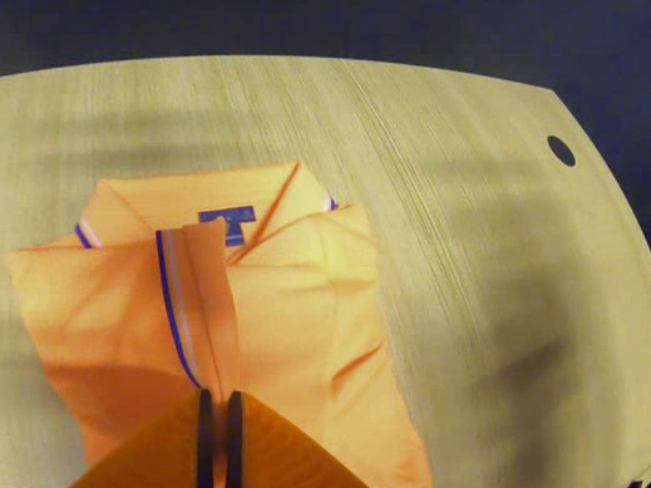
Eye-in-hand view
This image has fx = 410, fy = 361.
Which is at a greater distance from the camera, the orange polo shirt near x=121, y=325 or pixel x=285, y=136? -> Pixel x=285, y=136.
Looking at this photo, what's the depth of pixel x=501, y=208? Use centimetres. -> 37.7 centimetres.
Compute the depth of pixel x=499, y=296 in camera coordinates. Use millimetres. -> 330 millimetres.
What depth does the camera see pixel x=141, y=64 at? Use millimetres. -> 322 millimetres.
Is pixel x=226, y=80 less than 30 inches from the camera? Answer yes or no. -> Yes.
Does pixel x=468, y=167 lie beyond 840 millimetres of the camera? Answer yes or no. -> No.
